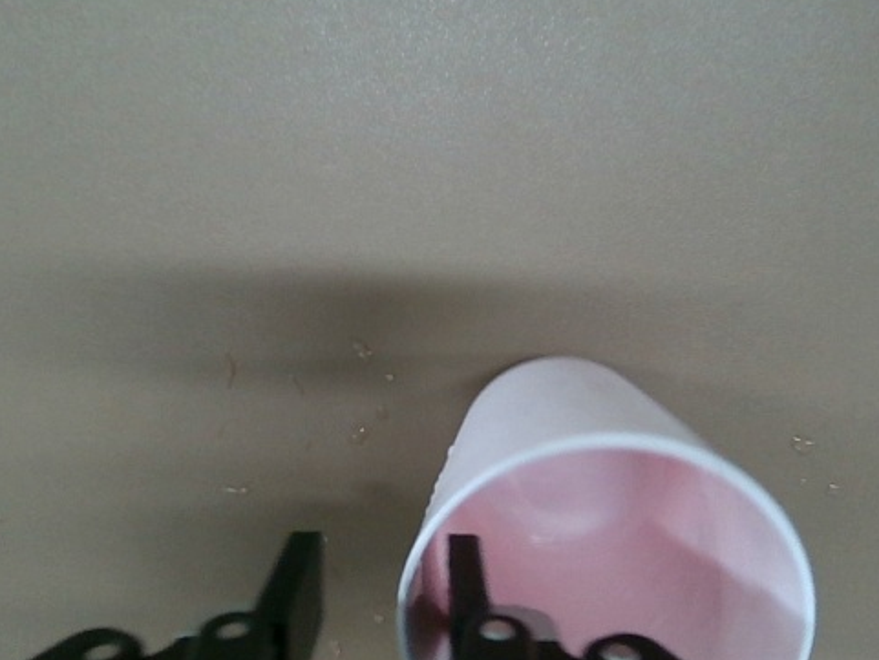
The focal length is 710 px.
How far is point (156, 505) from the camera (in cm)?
21.3
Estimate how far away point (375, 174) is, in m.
0.19
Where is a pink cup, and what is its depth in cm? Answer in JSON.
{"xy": [616, 529], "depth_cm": 19.3}
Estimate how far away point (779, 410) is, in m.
0.21
